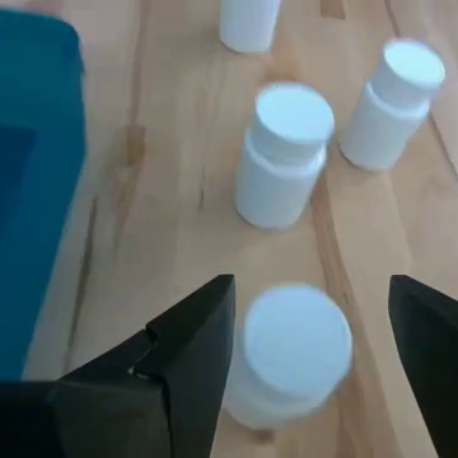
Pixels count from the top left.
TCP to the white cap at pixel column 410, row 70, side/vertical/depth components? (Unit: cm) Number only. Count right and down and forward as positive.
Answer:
(+5.7, -5.6, +13.6)
